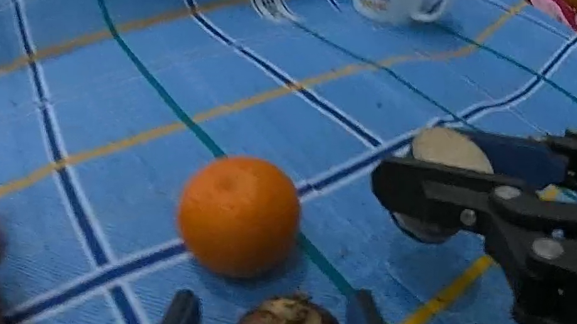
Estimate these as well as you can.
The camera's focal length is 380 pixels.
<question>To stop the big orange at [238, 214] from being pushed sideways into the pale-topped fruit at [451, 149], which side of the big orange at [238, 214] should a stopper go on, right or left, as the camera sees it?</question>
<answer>right</answer>
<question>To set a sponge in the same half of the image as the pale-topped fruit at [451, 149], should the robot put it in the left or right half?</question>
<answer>right</answer>
